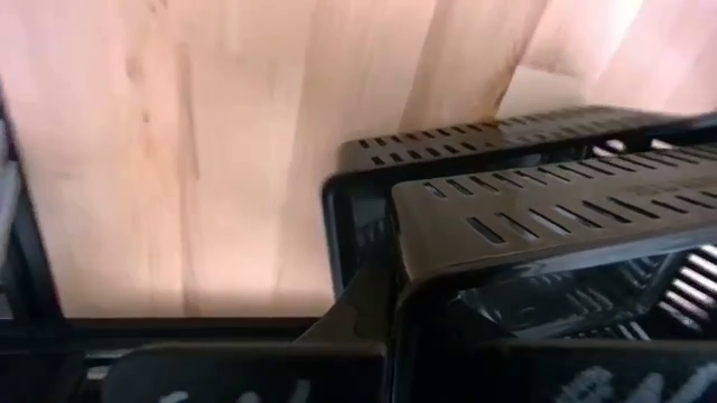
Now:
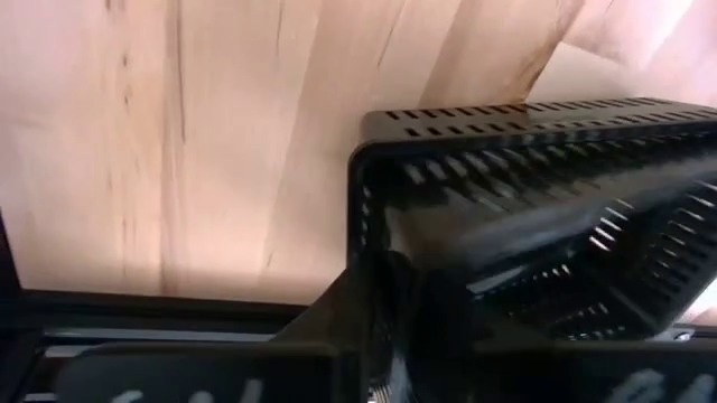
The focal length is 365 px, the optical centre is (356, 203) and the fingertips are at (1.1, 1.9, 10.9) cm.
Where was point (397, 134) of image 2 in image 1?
[364, 163]
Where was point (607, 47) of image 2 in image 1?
[561, 65]
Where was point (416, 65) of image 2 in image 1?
[392, 97]
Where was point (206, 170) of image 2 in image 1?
[218, 204]
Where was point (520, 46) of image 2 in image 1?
[482, 72]
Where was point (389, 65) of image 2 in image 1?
[368, 101]
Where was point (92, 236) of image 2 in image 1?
[124, 269]
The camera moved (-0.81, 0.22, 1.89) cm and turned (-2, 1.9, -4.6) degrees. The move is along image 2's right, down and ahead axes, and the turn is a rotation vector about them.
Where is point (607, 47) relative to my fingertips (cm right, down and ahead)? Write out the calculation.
In image 1: (561, 65)
Lens distortion: small
With the camera's turn undone = (561, 65) rotated by (2, -1.9, 4.6) degrees = (559, 69)
Parallax in x = 559 - 607 = -48 px
Pixels from centre = 559 - 356 = 203 px
Depth = (focal length * move right - pixels from centre * move ahead) / parallax = (365 * (-0.81) - 203 * 1.89) / (-48) = (-295.65 - 383.67) / (-48) = -679.32 / (-48) = 14.2 cm
Right of the camera = (x - centre x) * depth / focal length = (607 - 356) * 14.2 / 365 = 9.8 cm
Down from the camera = (y - centre y) * depth / focal length = (47 - 203) * 14.2 / 365 = -6.1 cm
From the fingertips = (right, down, depth) - fingertips = (9.8, -6.1, 14.2) - (1.1, 1.9, 10.9) = (8.7, -8.0, 3.3) cm
Between the fingers? no
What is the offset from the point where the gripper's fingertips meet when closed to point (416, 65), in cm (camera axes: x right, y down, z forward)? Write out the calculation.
In image 1: (392, 97)
Lens distortion: small
With the camera's turn undone = (392, 97) rotated by (2, -1.9, 4.6) degrees = (389, 86)
Parallax in x = 389 - 416 = -27 px
Pixels from centre = 389 - 356 = 33 px
Depth = (focal length * move right - pixels from centre * move ahead) / parallax = (365 * (-0.81) - 33 * 1.89) / (-27) = (-295.65 - 62.37) / (-27) = -358.02 / (-27) = 13.3 cm
Right of the camera = (x - centre x) * depth / focal length = (416 - 356) * 13.3 / 365 = 2.2 cm
Down from the camera = (y - centre y) * depth / focal length = (65 - 203) * 13.3 / 365 = -5.0 cm
From the fingertips = (right, down, depth) - fingertips = (2.2, -5.0, 13.3) - (1.1, 1.9, 10.9) = (1.1, -6.9, 2.4) cm
Between the fingers? no
